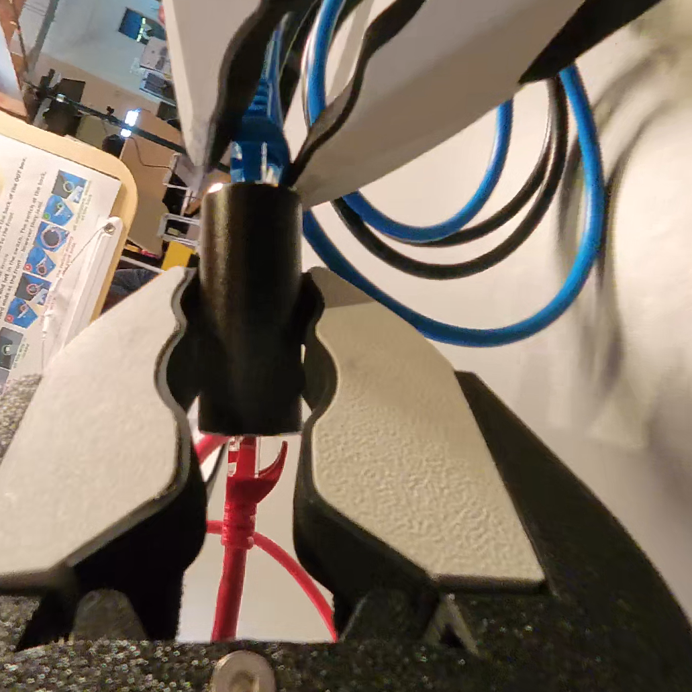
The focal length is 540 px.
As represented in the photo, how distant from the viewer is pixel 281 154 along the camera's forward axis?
0.394 feet

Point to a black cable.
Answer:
(440, 271)

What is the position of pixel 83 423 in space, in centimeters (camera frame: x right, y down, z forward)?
(-4.1, 1.2, 7.7)

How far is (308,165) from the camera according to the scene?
0.110 m

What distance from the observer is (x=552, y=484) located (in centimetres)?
8.2

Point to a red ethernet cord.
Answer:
[241, 519]

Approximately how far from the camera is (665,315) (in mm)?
184

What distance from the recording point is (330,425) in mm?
84

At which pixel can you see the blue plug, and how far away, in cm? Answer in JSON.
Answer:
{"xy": [259, 142], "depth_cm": 11.7}

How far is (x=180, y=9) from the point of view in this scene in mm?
90

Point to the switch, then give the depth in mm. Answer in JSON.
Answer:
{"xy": [252, 323], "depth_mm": 107}

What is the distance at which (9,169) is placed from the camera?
0.498m

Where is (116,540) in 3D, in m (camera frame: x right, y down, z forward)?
(-0.029, 0.024, 0.063)

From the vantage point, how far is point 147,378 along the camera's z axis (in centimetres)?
8.7
